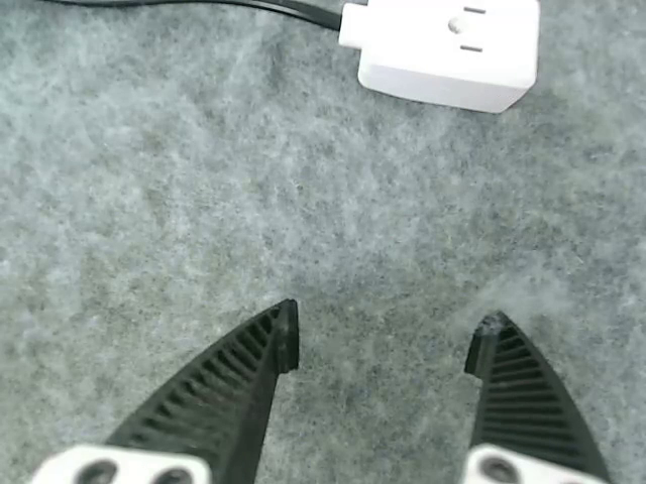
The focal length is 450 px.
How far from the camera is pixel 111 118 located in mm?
138

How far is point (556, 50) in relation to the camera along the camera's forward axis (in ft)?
0.49

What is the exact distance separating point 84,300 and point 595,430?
6.17 inches

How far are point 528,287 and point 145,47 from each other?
139mm

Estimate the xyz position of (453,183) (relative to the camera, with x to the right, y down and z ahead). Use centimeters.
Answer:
(3.8, -1.9, 14.3)

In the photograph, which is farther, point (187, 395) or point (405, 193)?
point (405, 193)

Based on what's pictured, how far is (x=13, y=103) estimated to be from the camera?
0.14 metres

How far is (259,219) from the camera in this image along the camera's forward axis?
5.44 inches

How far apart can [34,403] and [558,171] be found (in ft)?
0.56

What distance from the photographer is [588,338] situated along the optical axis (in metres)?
0.14

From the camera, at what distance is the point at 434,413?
0.14 m

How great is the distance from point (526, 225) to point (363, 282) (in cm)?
5.5

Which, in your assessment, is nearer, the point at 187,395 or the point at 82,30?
the point at 187,395

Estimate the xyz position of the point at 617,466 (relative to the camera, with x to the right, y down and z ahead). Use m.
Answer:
(0.086, 0.068, 0.137)

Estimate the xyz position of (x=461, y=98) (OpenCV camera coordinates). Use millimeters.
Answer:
(39, -44, 138)

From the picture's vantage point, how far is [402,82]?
0.13 m

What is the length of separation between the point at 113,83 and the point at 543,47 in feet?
0.45

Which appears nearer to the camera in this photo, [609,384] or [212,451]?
[212,451]

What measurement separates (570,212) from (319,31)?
0.10 metres

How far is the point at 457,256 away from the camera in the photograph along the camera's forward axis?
0.463ft

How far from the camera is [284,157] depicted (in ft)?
0.46
